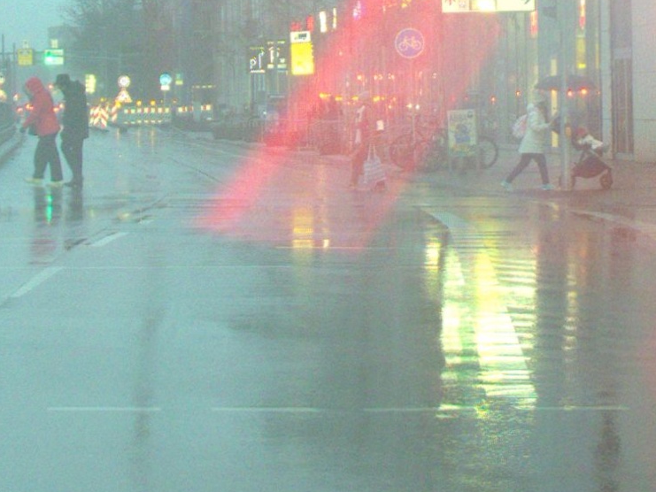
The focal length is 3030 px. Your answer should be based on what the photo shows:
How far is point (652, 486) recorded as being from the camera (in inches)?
2255

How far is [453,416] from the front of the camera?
189 feet

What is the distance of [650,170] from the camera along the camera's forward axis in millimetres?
57356

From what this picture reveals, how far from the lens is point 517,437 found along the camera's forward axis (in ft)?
189

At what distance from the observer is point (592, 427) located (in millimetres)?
57503

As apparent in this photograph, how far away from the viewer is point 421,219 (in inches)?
2273

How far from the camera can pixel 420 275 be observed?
189 ft

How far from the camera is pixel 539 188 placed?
158 feet

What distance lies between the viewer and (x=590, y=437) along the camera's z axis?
57522mm

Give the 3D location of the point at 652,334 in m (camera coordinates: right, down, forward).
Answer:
(6.11, 1.66, 57.47)

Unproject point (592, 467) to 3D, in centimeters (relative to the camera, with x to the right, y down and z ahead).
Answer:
(497, 413, 5746)
